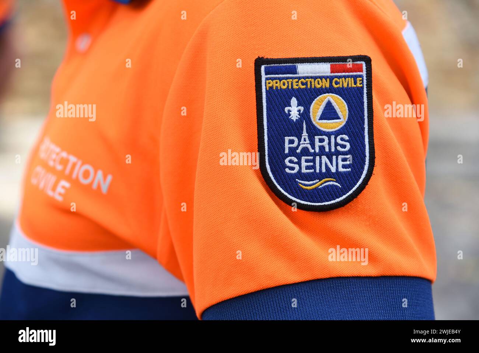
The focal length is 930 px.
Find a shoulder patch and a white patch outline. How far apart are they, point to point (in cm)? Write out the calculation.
Shoulder patch: at (316, 128), depth ~ 61.6 cm
White patch outline: at (366, 133), depth ~ 61.9 cm
Difference across the image ~ 3.4 cm
Depth difference = 61.9 - 61.6 = 0.3 cm
Total distance = sqrt(difference across the image**2 + depth difference**2) = sqrt(3.4**2 + 0.3**2) = 3.4 cm
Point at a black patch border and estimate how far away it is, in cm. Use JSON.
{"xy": [261, 127], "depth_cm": 61.4}
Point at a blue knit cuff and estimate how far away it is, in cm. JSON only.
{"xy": [334, 301], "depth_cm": 60.3}
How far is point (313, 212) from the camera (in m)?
0.615
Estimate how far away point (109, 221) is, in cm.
70.4
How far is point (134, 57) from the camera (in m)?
0.695
